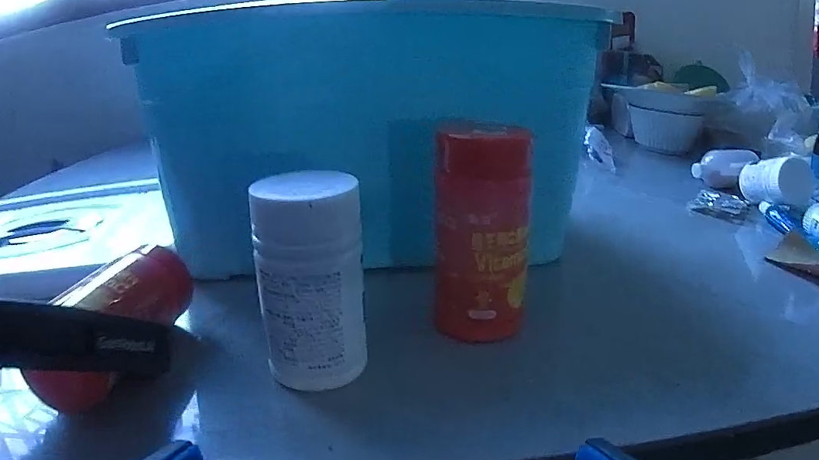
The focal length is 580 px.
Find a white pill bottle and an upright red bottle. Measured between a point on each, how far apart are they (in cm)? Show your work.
White pill bottle: pixel (309, 281), depth ≈ 23.9 cm
Upright red bottle: pixel (483, 230), depth ≈ 27.3 cm
Offset in the image plane ≈ 8.2 cm
Depth offset = 27.3 − 23.9 = 3.4 cm
Distance = √(offset in the image plane² + depth offset²) = √(8.2² + 3.4²) = 8.9 cm
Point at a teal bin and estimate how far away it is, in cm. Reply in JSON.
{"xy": [361, 98], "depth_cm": 31.4}
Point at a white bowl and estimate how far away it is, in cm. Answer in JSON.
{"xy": [663, 125], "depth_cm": 71.5}
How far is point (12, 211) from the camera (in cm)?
52.6
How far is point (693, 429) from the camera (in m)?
0.232
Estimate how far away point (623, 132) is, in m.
0.841
